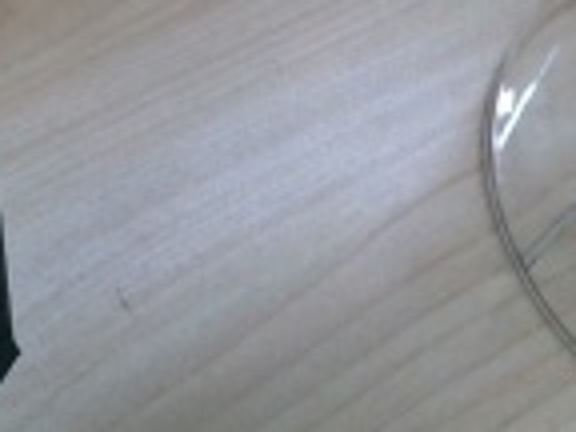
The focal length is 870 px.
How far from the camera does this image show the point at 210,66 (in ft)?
0.714

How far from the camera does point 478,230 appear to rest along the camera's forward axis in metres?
0.212

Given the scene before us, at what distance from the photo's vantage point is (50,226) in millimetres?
192

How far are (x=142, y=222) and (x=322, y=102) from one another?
2.21 inches

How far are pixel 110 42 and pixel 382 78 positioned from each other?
0.231 ft

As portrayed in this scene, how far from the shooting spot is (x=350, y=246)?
20.4 centimetres

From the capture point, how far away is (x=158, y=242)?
0.196m

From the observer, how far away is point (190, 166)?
205 mm

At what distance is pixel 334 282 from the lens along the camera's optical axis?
0.656 feet

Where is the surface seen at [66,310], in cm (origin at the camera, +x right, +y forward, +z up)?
(-4.8, 18.6, -2.0)

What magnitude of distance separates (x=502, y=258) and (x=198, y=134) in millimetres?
79

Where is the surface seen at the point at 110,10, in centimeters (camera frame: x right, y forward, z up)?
(-4.6, 21.9, 5.3)

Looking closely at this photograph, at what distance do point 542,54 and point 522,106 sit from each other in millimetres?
19

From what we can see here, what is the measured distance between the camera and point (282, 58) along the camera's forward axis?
222mm

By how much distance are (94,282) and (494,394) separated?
0.091 metres

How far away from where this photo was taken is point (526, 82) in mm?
234

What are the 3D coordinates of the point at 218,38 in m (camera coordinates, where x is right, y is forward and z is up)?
(-0.018, 0.222, 0.046)

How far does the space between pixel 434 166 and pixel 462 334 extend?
1.69 inches
